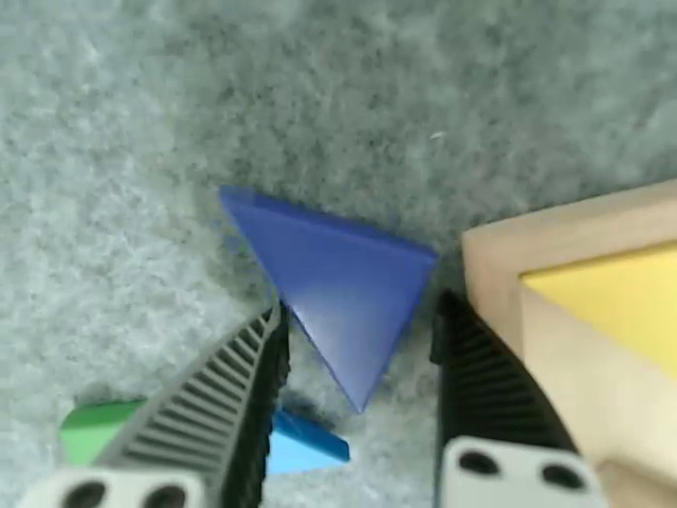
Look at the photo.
Q: Report the depth value at pixel <648, 362>. Measure in inches. Digits only.
A: 4.8
Q: depth from camera for pixel <129, 307>
Measure in inches. Digits only.
A: 4.6
Q: please estimate depth for pixel <31, 468>
Measure in inches. Digits only.
A: 5.4
Q: Need to know if pixel <419, 145> is further from the camera than pixel <316, 429>.
A: Nope.
Q: Under 8 in from the camera, pixel <185, 90>?
A: Yep.
Q: Tell me how far into the scene pixel <361, 349> sits, measured from the camera. Measure in inches. Digits only.
A: 4.5
